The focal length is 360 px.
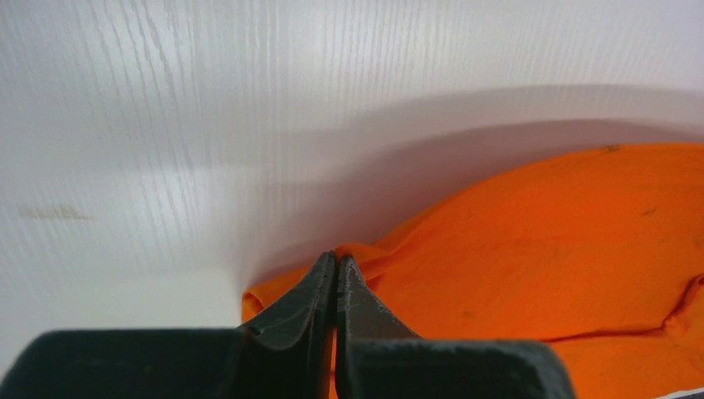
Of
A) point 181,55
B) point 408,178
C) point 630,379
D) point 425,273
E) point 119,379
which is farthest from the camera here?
point 630,379

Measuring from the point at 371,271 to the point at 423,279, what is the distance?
42 millimetres

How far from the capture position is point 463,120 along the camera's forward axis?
194 millimetres

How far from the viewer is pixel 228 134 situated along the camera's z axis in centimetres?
17.0

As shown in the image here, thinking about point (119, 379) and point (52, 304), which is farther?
point (52, 304)

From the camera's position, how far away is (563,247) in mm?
255

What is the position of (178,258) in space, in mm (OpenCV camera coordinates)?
(-98, 30, 194)

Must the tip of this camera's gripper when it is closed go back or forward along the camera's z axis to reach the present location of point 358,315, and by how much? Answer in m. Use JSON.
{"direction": "back", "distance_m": 0.064}

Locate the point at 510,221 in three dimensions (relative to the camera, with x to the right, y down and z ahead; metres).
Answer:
(0.099, 0.012, 0.231)

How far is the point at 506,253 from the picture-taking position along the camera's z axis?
244 millimetres

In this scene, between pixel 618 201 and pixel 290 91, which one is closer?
pixel 290 91

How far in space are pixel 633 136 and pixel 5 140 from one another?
33.6 cm

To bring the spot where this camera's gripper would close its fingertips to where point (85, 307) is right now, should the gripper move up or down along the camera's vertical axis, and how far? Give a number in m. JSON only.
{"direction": "down", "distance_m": 0.033}

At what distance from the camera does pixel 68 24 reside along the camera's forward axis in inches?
5.43

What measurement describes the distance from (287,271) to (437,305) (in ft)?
0.359

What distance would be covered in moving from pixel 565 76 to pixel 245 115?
0.570 feet

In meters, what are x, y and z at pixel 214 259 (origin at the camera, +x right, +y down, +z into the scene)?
(-0.080, 0.032, 0.199)

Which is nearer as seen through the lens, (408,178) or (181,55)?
(181,55)

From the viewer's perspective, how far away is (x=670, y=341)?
0.341 metres

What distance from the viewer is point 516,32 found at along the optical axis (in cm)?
17.9

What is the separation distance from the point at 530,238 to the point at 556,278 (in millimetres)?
52

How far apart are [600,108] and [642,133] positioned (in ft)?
0.142

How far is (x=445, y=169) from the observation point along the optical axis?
0.206 metres

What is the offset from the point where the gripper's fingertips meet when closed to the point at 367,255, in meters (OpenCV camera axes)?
(0.013, 0.006, 0.056)

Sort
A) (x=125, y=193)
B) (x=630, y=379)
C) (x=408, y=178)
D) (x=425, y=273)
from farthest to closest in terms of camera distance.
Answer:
(x=630, y=379) > (x=425, y=273) > (x=408, y=178) > (x=125, y=193)

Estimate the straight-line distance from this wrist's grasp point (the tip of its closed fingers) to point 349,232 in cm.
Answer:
6.3

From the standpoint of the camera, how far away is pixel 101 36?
0.466ft
